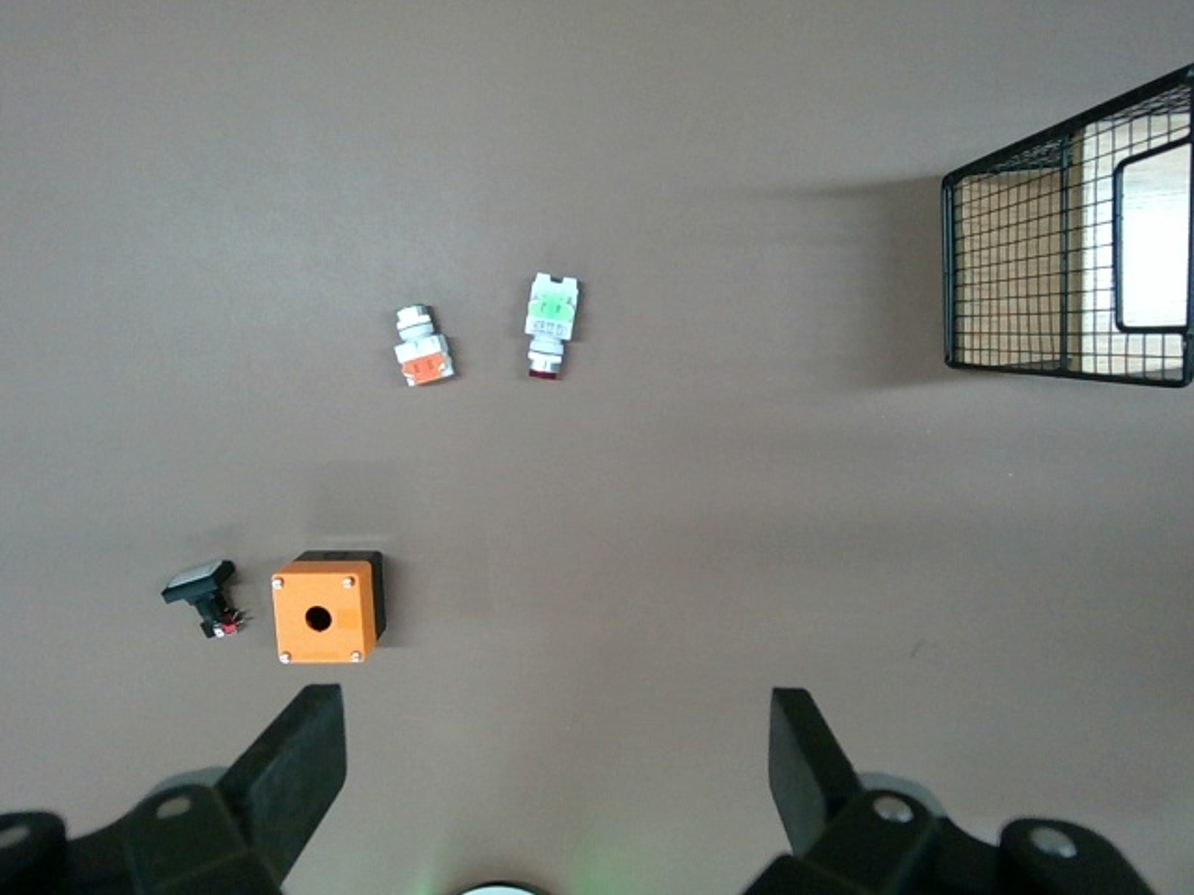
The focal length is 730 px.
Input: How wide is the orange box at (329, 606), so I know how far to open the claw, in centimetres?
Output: 8.6 centimetres
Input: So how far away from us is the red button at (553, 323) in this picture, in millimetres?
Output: 580 millimetres
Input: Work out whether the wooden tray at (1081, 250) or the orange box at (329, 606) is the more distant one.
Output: the orange box
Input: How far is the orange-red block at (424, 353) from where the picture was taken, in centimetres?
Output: 58.3 centimetres
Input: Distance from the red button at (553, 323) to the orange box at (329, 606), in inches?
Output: 11.5 inches
